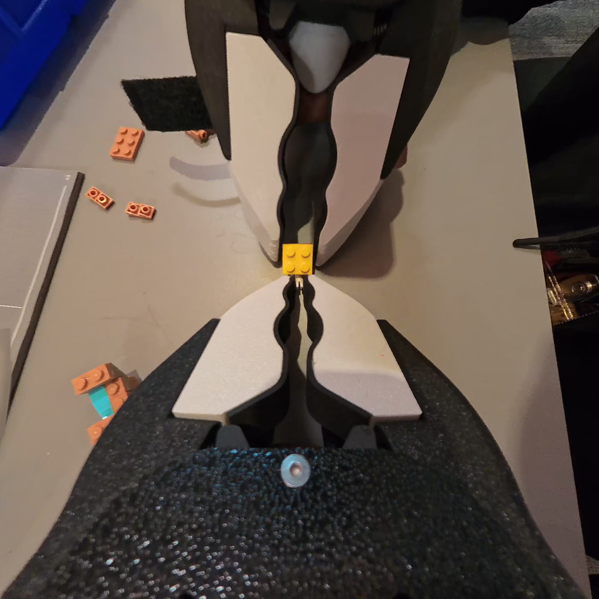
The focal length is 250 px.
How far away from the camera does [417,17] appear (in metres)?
0.086

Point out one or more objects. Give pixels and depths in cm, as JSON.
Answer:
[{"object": "blue bin", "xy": [29, 48], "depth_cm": 17.4}, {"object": "grey board", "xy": [29, 246], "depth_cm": 15.7}, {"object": "brown six-stud plate", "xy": [127, 143], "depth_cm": 17.3}, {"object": "grey table", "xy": [437, 291], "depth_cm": 14.8}, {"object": "small yellow four-stud brick", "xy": [297, 259], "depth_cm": 13.5}]

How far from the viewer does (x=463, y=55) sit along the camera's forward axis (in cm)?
18.7

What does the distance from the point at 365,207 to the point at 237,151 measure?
6.4 centimetres

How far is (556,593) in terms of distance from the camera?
3.9 centimetres

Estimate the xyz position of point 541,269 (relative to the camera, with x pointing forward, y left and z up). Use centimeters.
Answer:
(14.9, -14.4, 1.8)

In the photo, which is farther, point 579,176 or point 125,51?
point 125,51

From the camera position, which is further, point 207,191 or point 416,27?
point 207,191

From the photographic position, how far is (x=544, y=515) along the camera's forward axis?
122 millimetres

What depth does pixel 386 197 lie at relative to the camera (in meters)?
0.163

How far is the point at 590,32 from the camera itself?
3.873ft

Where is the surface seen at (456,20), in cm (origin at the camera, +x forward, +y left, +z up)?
(8.6, -5.4, 9.6)

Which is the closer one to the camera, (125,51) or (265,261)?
(265,261)

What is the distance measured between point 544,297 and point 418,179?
0.337ft

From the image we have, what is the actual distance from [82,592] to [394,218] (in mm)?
180

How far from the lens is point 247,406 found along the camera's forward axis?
65mm

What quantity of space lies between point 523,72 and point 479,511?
1.458ft

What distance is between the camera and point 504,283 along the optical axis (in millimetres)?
148
